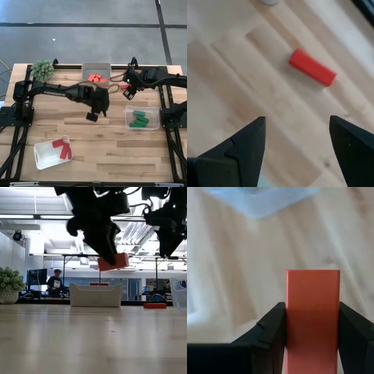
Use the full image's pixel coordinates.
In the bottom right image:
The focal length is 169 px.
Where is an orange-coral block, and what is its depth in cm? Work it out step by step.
Pixel: (312, 306)
Edges: (286, 321), (337, 321)
Span in pixels = 337 - 286 = 51 px
True span ≈ 2.7 cm
Distance = focal length * true span / span in pixels = 169 * 2.7 / 51 = 8.9 cm
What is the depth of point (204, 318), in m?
0.243
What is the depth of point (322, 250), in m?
0.211
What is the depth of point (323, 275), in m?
0.087
